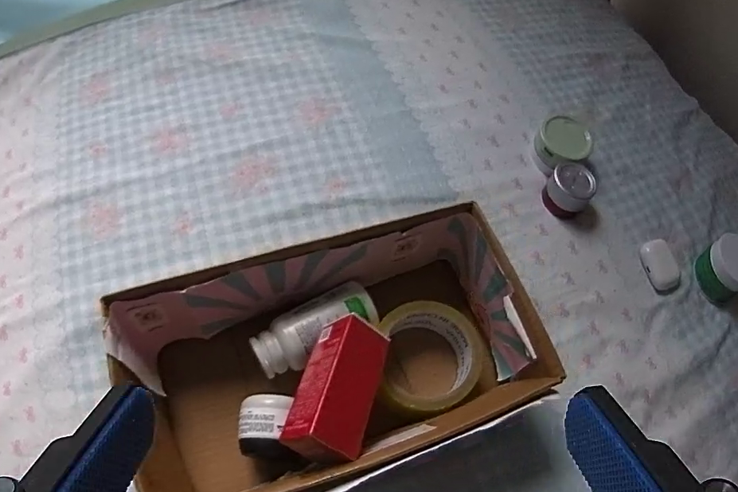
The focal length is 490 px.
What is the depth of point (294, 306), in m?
0.443
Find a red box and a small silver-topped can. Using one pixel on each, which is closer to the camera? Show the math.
Red box: pixel (324, 427), depth ≈ 31.0 cm
Small silver-topped can: pixel (572, 186), depth ≈ 49.9 cm
Comparison: 31.0 < 49.9
Closer to the camera: red box
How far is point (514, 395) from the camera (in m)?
0.346
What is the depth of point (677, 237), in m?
0.520
